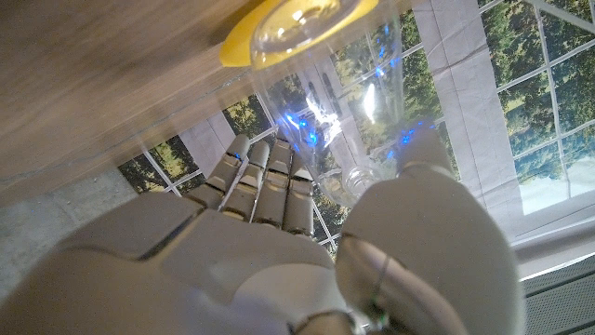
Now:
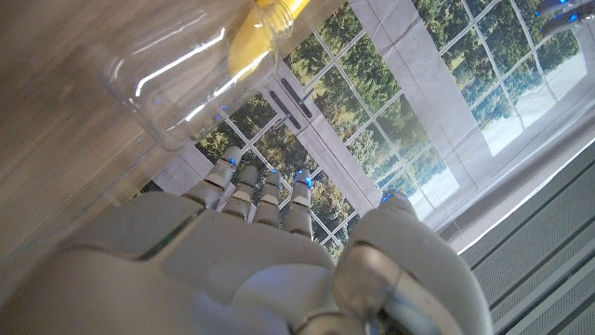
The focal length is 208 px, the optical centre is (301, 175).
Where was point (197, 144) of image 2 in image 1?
[226, 113]
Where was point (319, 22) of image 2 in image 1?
[373, 26]
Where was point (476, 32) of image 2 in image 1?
[547, 77]
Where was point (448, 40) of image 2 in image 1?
[512, 78]
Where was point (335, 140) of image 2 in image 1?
[359, 147]
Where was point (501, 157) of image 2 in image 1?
[533, 219]
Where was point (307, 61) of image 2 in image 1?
[352, 63]
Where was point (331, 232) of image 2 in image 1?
[332, 236]
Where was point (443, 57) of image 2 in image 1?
[500, 95]
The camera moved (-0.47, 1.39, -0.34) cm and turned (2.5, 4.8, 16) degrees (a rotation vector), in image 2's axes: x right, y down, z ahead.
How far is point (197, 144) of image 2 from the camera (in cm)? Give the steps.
In image 1: (226, 113)
Lens distortion: small
Corrected for the turn = (226, 113) rotated by (-2.5, -4.8, -16) degrees = (193, 147)
Shift in x = 193 - 197 = -4 px, too small to triangulate
Depth ≈ 58.2 cm
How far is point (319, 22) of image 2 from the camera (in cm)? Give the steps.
In image 1: (373, 26)
Lens distortion: small, but non-square pixels can throw off triangulation
Depth ≈ 51.2 cm
